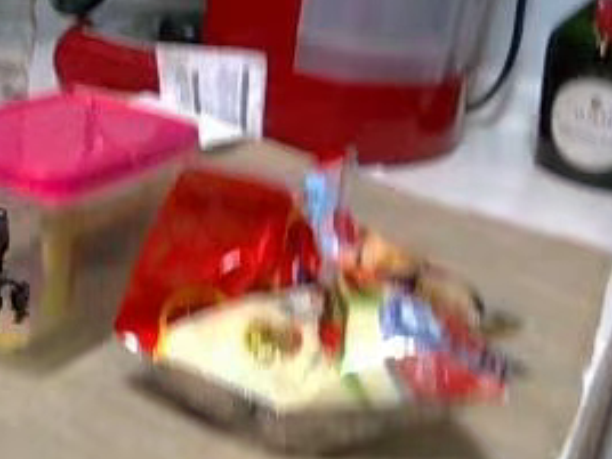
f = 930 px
Prompt: Hey, how wide's the snack packet @ (277,311)? Reply in plain English.
Response: I'd estimate 8.6 centimetres.

Prompt: From where this photo was taken, how far away is the snack packet @ (277,311)? Reply in plain English.
Response: Around 25.7 centimetres.

